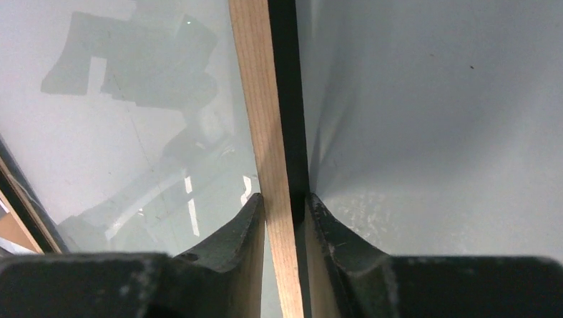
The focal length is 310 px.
Q: How far from the camera would you say pixel x=207, y=134 is?
A: It's about 16cm away.
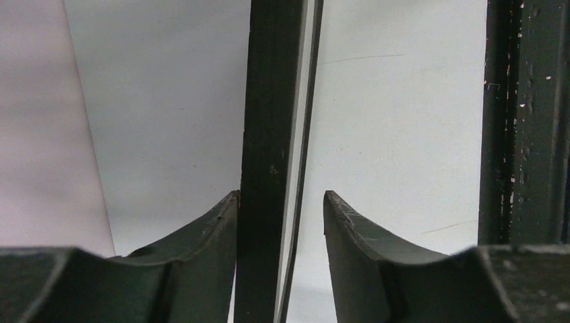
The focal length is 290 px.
Q: How far from the camera would you say pixel x=501, y=93 is?
A: It's about 37cm away.
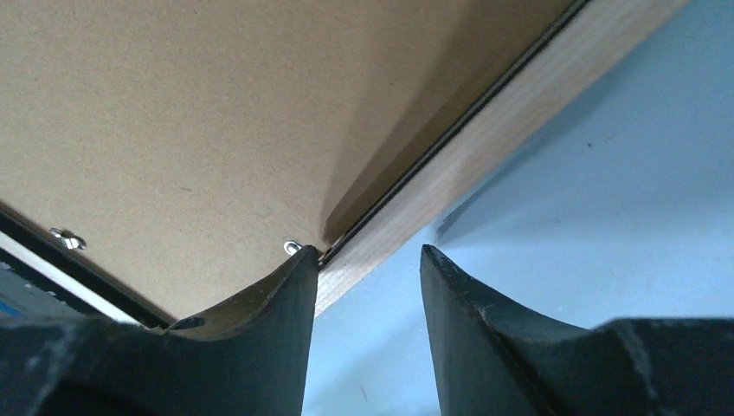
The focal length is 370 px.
Q: How far from the camera would you say pixel x=171, y=365 is?
A: It's about 5cm away.
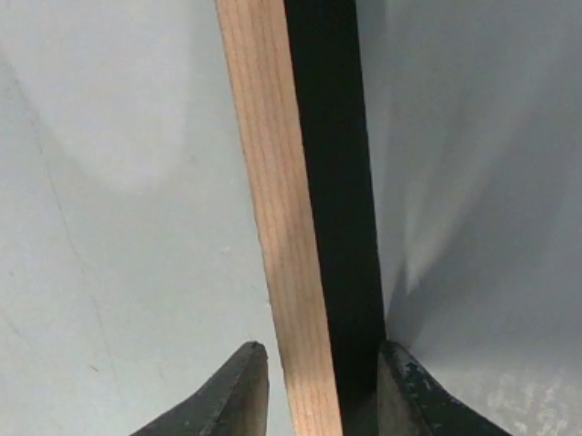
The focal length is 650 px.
Q: How far from the camera would you say pixel x=9, y=239 is?
A: It's about 24cm away.
